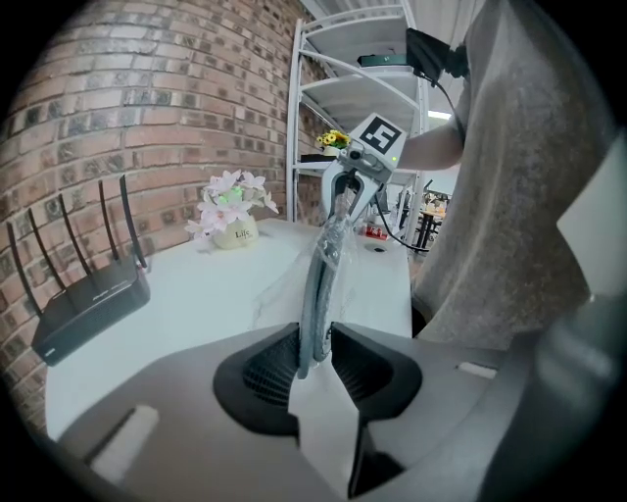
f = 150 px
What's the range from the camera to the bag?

10.8 cm.

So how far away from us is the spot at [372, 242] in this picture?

45.8 cm.

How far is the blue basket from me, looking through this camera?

Can't see any blue basket.

